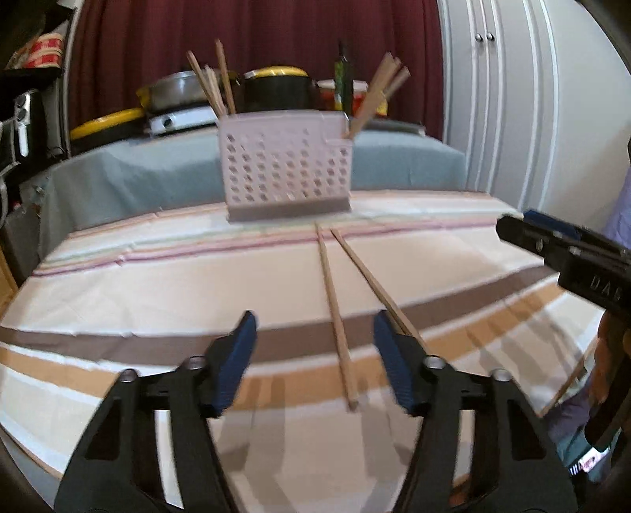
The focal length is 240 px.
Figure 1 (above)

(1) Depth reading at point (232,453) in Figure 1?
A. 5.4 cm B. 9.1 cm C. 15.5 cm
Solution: B
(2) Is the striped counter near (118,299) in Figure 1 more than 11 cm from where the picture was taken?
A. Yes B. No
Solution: A
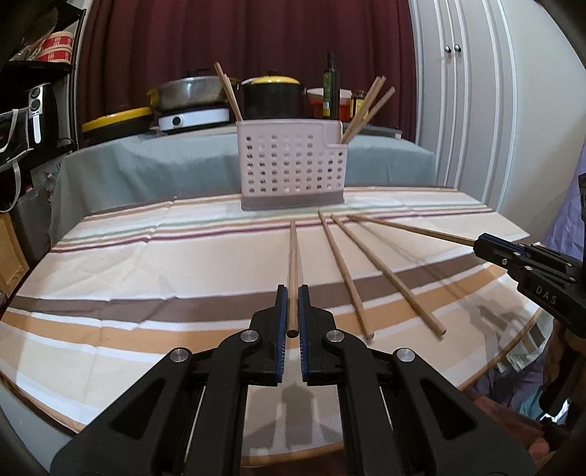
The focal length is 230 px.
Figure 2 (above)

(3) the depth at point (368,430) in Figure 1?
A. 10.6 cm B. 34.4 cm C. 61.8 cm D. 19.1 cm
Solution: A
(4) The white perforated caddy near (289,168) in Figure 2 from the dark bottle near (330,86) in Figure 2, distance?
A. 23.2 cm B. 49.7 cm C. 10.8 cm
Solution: B
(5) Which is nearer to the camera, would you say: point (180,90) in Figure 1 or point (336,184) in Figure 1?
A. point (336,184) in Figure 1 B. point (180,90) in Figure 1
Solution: A
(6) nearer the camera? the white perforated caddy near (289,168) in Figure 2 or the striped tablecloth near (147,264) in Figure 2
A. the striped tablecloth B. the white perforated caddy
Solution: A
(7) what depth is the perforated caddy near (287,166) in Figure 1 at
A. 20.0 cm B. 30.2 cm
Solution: B
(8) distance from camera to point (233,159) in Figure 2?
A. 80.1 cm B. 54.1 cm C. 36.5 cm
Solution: B
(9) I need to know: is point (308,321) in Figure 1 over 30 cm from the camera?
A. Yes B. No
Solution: B
